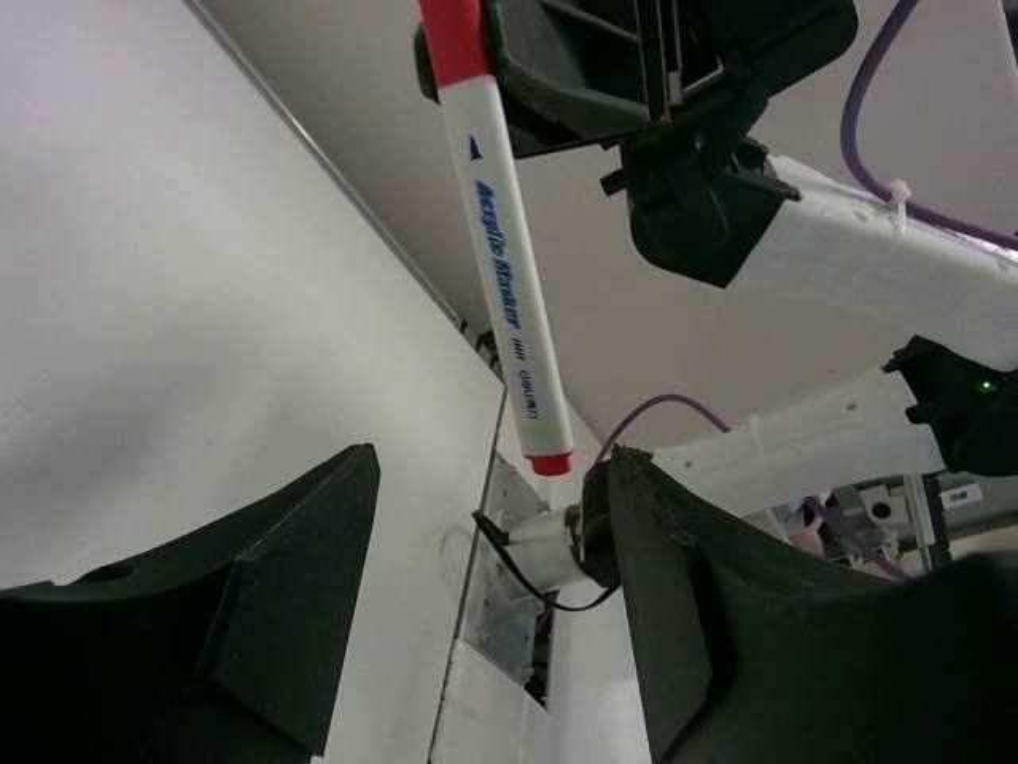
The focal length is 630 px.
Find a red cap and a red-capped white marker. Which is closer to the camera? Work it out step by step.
Red cap: at (552, 465), depth: about 15.3 cm
Red-capped white marker: at (468, 88), depth: about 12.9 cm
Depths: 12.9 < 15.3
Answer: red-capped white marker
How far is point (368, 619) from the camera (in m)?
0.42
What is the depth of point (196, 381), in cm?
38.0
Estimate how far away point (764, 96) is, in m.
0.27
